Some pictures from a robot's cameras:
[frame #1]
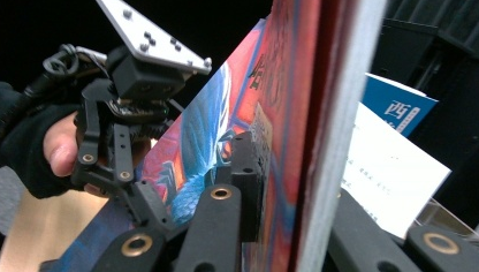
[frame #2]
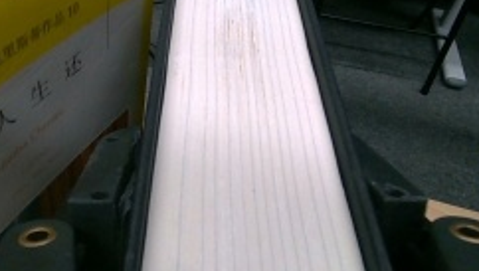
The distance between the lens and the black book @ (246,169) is 82 mm.
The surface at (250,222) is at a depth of 74 mm.
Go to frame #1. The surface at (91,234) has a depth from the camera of 174 mm.
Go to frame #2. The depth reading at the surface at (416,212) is 75 mm.
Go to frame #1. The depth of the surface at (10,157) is 206 mm.
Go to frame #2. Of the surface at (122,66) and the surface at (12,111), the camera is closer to the surface at (12,111).
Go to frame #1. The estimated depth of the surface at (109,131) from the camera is 175 mm.
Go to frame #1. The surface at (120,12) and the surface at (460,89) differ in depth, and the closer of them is the surface at (120,12).
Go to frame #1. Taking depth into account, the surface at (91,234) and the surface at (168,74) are 125 mm apart.
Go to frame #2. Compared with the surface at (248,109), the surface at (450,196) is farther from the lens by 1185 mm.
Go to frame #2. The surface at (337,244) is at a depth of 74 mm.
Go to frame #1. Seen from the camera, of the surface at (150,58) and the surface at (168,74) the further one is the surface at (168,74).
